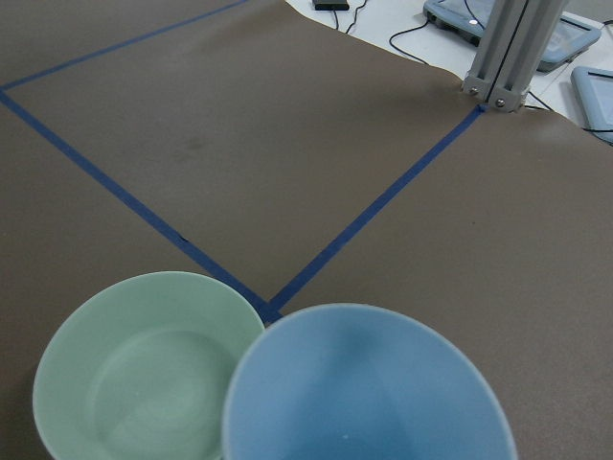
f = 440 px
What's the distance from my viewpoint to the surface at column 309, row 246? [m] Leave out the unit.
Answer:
0.353
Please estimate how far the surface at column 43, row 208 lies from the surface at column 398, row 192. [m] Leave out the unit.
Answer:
0.304
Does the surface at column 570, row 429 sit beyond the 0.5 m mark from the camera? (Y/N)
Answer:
N
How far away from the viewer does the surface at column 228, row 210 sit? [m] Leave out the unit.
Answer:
0.375
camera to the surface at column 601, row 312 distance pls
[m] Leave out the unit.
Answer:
0.327
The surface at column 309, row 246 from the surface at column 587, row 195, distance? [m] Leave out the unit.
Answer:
0.273
